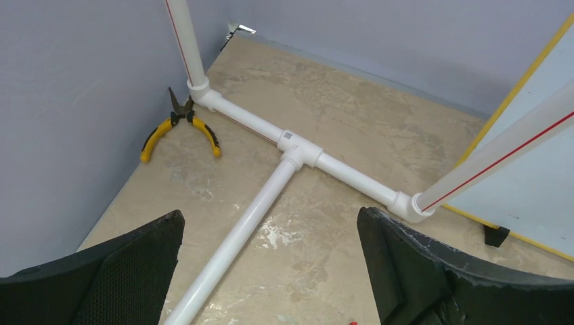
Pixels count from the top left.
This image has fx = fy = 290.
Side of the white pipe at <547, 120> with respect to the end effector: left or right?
right
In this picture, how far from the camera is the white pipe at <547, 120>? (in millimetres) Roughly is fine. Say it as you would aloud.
two hundred eight millimetres
